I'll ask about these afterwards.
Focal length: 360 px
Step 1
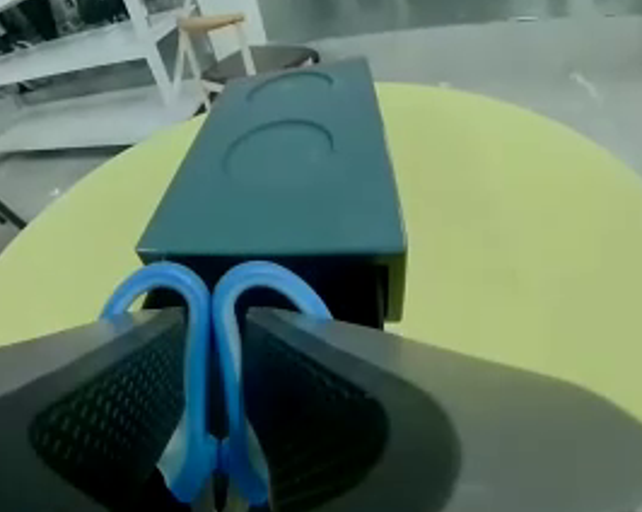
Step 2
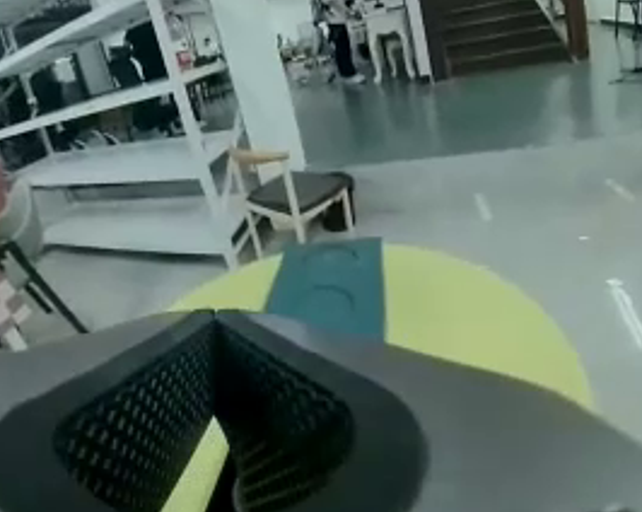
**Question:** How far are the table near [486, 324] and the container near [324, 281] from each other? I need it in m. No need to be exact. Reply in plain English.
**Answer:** It's about 0.2 m.

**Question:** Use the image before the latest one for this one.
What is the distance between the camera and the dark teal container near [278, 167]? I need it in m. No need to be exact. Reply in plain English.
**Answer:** Depth: 0.2 m.

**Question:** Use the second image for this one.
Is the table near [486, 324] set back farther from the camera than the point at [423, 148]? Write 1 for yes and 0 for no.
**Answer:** 0

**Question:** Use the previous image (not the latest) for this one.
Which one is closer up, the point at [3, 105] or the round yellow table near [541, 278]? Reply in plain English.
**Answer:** Looks like the round yellow table near [541, 278].

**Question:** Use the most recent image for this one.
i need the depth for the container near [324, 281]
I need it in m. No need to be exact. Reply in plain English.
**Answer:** I'd say 0.5 m.

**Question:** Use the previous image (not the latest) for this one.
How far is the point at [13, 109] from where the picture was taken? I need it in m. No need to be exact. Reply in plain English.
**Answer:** That's 2.1 m.

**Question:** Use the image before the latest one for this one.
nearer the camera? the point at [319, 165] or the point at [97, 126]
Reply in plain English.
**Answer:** The point at [319, 165], by the look of it.

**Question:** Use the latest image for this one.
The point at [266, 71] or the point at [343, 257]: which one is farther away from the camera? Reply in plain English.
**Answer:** The point at [266, 71] is the farther one.

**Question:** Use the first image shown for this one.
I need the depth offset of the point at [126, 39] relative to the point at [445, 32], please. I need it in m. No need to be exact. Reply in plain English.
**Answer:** Depth difference is -0.2 m.

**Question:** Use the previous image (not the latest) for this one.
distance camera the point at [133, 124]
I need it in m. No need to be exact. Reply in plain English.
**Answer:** 1.6 m from the camera.

